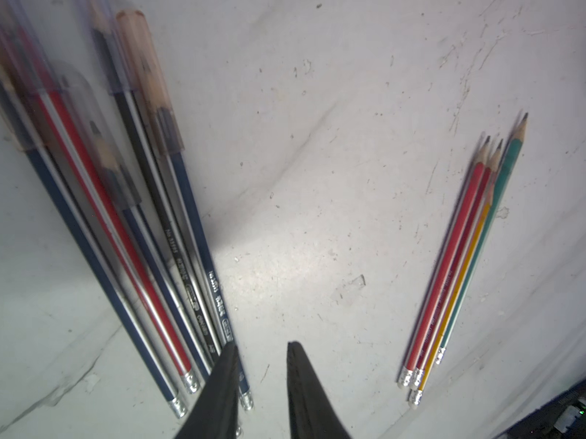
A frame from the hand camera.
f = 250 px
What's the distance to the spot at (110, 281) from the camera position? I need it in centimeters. Estimated at 10.1 cm.
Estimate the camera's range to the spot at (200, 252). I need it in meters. Maybe 0.116 m.
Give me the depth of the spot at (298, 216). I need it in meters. Depth: 0.135 m.
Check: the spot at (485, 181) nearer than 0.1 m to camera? no
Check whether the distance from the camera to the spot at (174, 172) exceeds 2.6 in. yes
